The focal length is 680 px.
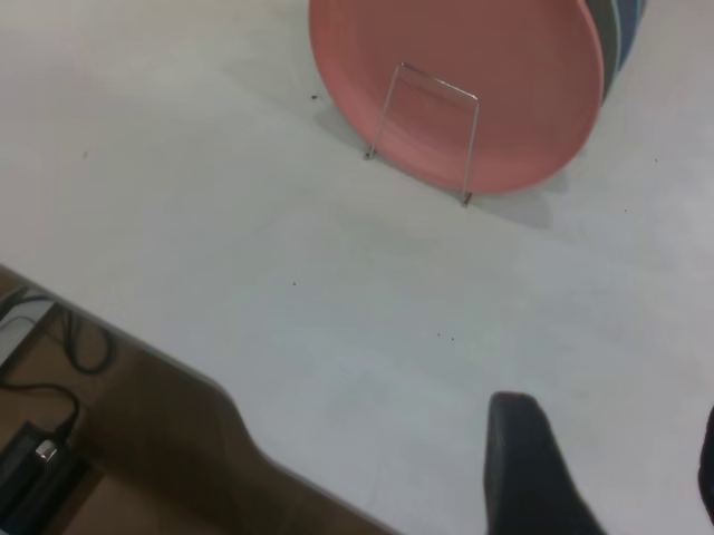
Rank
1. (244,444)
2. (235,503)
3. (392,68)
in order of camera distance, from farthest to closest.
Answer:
(235,503), (392,68), (244,444)

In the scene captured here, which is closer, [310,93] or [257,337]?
[257,337]

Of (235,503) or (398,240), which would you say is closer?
(398,240)

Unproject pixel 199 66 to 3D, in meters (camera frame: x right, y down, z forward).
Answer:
(-0.124, -0.170, 0.558)

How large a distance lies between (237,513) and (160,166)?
0.772 meters

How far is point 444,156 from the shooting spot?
20.23 inches

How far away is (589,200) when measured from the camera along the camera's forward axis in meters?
0.514

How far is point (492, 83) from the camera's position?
463mm

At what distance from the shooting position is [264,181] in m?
0.509

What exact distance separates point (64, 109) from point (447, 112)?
0.966ft

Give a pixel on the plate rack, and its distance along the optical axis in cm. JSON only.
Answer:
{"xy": [440, 80], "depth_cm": 48.2}

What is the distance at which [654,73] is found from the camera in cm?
58.0

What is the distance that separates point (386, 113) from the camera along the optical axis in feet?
1.690

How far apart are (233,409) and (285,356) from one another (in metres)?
0.047

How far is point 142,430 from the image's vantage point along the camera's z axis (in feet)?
3.859

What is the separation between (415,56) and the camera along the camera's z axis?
1.571 feet

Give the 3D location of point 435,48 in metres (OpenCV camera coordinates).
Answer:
(0.058, -0.154, 0.467)

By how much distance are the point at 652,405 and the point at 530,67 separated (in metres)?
0.231
